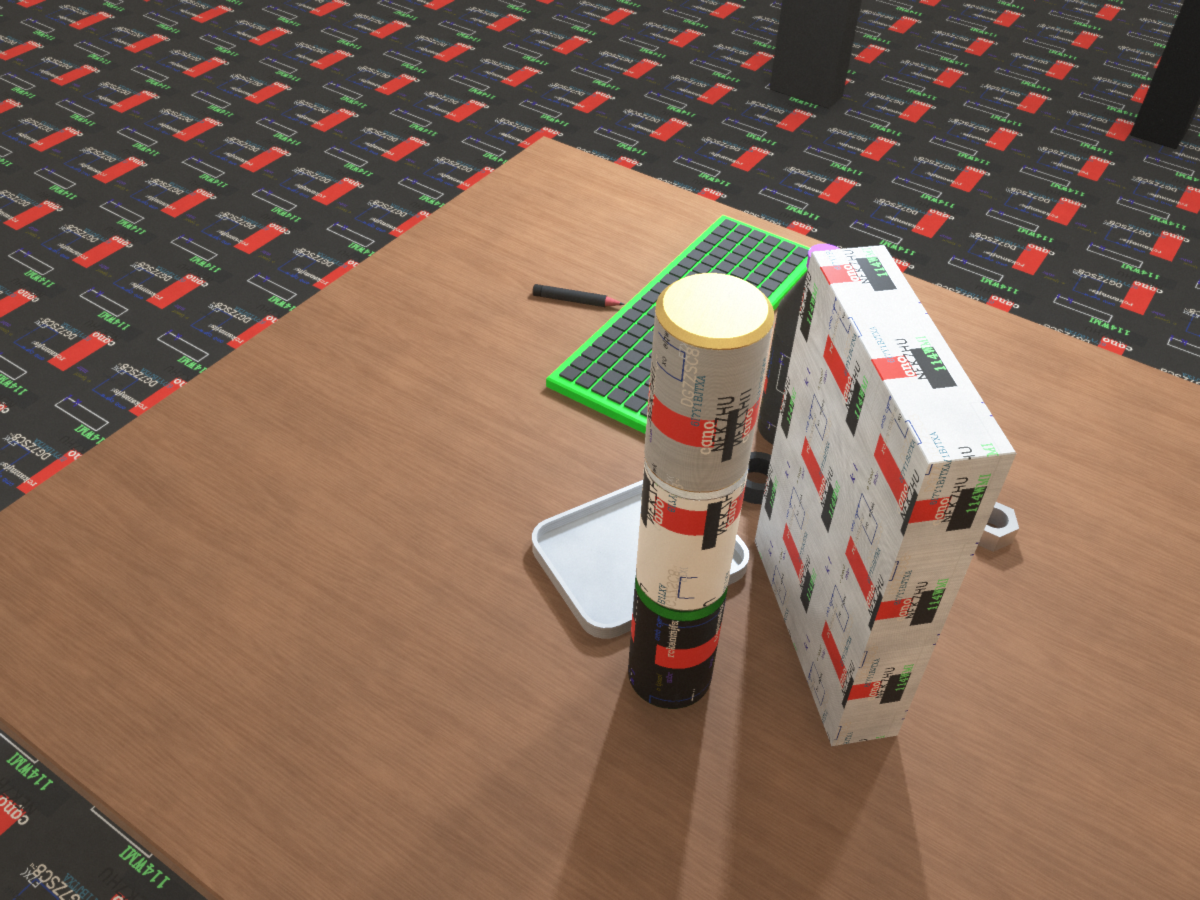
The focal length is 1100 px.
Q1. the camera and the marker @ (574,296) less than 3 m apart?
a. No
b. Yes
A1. b

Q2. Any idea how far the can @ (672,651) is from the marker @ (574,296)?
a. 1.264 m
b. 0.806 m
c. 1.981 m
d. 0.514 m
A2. d

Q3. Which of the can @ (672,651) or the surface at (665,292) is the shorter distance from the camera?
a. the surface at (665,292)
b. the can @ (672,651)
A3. a

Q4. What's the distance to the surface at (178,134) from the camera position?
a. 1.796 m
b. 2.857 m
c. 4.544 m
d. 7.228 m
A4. b

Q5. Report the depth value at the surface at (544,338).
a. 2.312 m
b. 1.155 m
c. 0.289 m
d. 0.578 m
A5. b

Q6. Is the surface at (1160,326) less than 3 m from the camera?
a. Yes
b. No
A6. a

